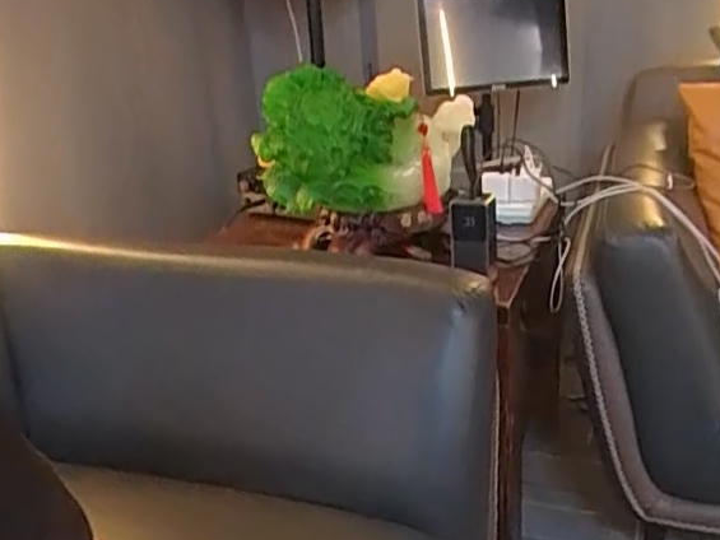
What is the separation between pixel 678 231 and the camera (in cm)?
103.2

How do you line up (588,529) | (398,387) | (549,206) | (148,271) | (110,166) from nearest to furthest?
(398,387) < (148,271) < (549,206) < (588,529) < (110,166)

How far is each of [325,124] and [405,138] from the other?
127 millimetres

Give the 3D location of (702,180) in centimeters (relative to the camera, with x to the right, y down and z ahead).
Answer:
(58.3, -15.3, 129.0)

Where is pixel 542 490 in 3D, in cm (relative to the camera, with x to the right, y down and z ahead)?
(33.8, 41.0, 141.1)

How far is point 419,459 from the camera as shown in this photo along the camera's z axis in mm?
898

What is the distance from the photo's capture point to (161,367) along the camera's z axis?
3.326 feet

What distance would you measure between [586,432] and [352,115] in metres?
1.006

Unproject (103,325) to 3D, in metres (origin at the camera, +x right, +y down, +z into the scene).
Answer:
(-0.348, 0.075, 1.039)

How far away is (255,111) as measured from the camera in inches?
70.69

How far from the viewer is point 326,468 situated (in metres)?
0.946

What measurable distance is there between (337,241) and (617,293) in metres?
0.418

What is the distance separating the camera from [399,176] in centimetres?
108.8

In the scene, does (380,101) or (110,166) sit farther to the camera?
(110,166)

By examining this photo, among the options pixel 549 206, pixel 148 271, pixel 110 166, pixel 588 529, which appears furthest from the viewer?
pixel 110 166

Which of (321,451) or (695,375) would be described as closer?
(321,451)

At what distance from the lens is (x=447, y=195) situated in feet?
3.866

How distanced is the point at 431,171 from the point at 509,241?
7.19 inches

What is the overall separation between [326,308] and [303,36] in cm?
87.0

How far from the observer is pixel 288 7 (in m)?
1.556

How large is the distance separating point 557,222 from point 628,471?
0.397 metres

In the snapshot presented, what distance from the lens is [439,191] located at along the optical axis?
119.0cm
